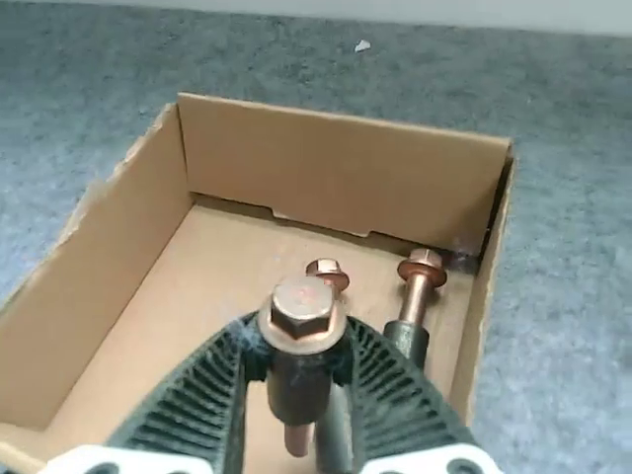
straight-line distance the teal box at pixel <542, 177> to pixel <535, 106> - not in frame
